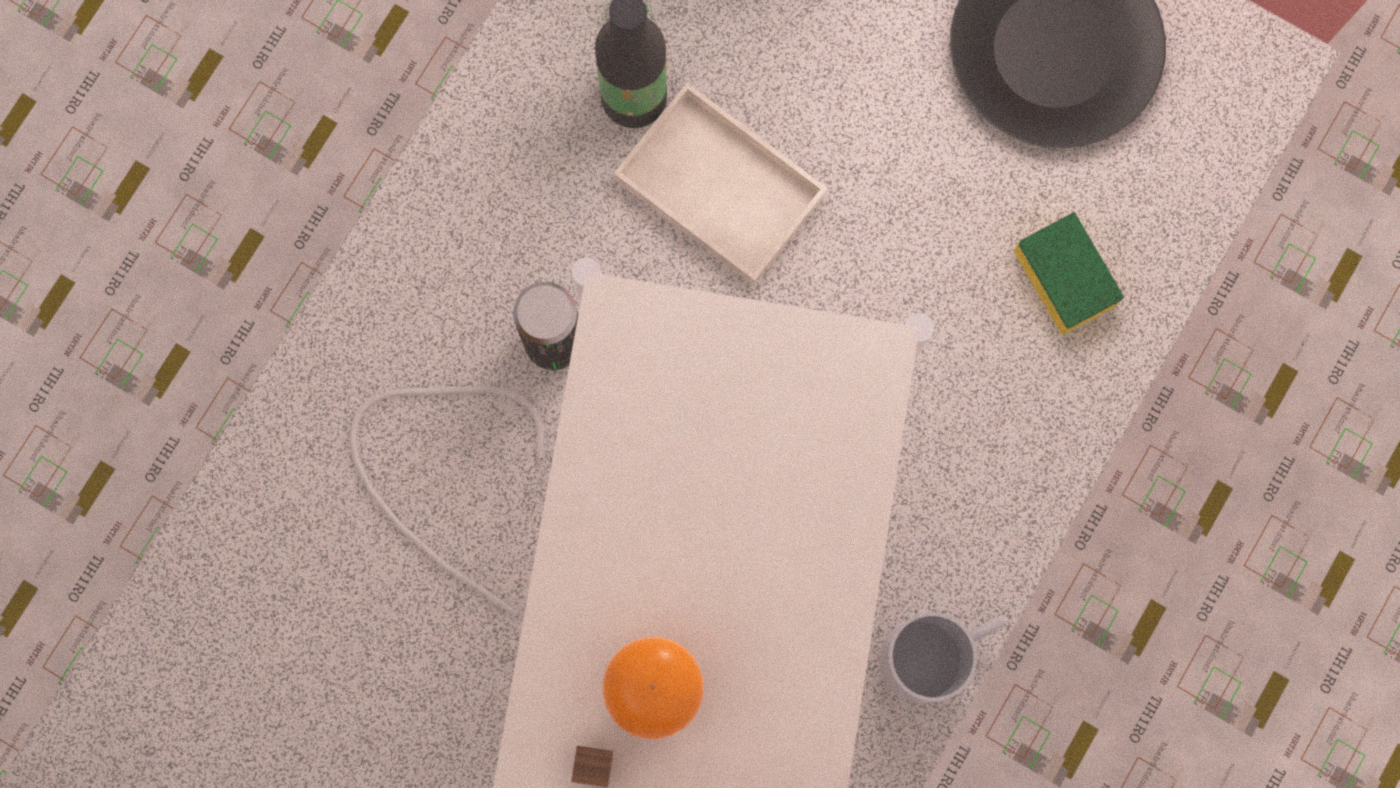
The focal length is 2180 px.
The depth of the cube seen at [592, 766] is 1.33 m.
The camera is separated from the mug seen at [931, 656] by 1.88 m.
When pixel [730, 207] and pixel [1197, 319] are compared by distance to the camera, the closer is pixel [730, 207].
The distance of the plate seen at [1058, 65] from pixel [1078, 142] is about 0.08 m.
In camera coordinates, the sponge seen at [1068, 273] has a depth of 1.91 m.
